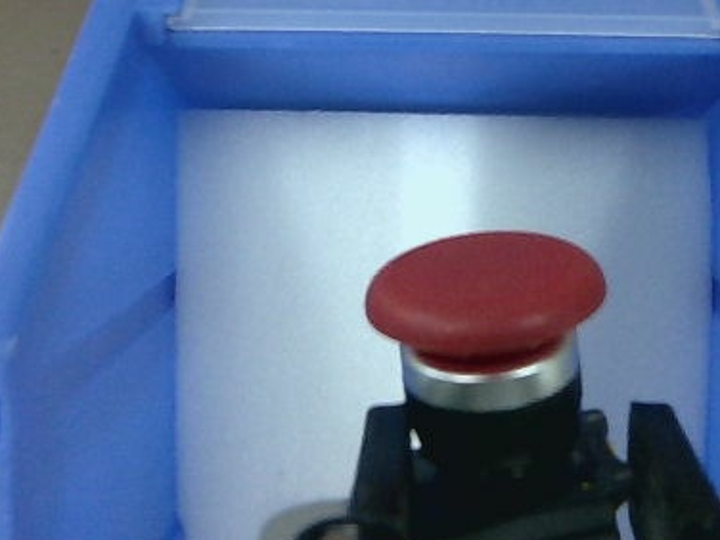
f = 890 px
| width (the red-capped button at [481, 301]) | 4.0 cm |
